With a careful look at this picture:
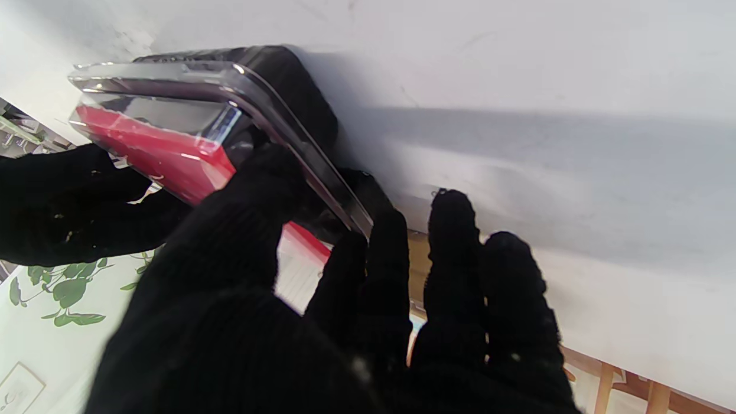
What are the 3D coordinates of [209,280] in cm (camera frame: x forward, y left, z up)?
(6.6, 3.3, -1.5)

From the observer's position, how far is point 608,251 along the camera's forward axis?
0.499ft

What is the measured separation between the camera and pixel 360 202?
16.6cm

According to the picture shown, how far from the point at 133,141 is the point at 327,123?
0.285ft

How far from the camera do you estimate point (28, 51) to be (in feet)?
0.859

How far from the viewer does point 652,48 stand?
75 millimetres

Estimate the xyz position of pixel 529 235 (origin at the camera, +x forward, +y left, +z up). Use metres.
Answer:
(0.170, -0.085, -0.015)

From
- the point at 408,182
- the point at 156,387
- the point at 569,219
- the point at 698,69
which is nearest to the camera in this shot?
the point at 156,387

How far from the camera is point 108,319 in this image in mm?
665

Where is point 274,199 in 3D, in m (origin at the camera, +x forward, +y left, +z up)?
(0.085, 0.025, 0.002)

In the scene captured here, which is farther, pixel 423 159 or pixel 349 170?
pixel 349 170

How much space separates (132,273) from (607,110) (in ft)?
2.866

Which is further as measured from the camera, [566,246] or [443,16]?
[566,246]

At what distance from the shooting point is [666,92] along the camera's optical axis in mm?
82

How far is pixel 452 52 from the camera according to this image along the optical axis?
0.098m

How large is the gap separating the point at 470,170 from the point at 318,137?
6.9cm

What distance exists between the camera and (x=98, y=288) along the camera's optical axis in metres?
0.704

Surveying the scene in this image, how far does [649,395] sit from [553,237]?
36.3 cm

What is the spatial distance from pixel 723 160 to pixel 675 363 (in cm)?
22.5

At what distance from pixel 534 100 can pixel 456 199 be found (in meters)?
0.042

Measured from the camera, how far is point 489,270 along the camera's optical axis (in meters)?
0.103

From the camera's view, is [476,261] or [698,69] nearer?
[698,69]

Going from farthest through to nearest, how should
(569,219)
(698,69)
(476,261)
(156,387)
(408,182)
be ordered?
(408,182) > (569,219) > (476,261) > (698,69) > (156,387)
